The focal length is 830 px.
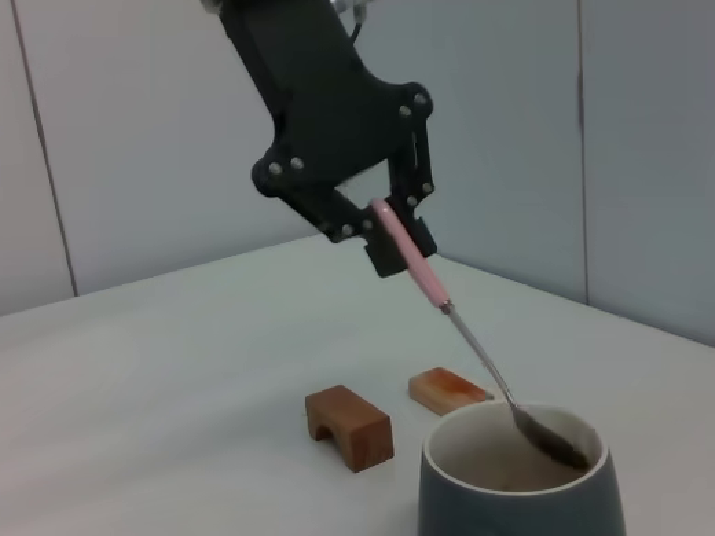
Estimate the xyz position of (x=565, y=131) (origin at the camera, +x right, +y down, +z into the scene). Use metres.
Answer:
(0.174, -0.115, 0.696)

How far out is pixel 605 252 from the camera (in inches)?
27.43

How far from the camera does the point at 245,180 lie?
3.287ft

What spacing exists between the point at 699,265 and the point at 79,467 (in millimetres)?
460

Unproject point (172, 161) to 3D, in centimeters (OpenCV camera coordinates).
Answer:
(-21.2, -12.2, 95.6)

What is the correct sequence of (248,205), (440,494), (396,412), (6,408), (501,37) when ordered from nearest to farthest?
(440,494), (396,412), (6,408), (501,37), (248,205)

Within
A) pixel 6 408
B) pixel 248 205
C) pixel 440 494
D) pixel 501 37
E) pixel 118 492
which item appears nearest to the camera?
pixel 440 494

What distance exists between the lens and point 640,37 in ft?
1.990

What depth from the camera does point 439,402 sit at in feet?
1.850

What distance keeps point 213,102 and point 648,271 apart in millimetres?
535

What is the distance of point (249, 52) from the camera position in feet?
1.206

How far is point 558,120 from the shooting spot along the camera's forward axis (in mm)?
699

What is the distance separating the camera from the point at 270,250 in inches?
39.23

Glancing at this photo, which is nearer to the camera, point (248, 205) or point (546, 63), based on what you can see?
point (546, 63)

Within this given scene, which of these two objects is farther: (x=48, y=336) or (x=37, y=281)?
(x=37, y=281)

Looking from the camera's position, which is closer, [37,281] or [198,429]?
[198,429]

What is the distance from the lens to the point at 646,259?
0.660 metres

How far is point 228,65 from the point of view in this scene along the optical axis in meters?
0.961

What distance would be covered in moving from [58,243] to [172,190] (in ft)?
0.452

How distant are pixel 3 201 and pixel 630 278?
2.074ft

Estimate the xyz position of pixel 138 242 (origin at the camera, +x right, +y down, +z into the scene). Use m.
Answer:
(-0.251, -0.029, 0.958)

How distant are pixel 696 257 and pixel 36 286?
2.201 ft

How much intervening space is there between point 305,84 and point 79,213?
626 mm
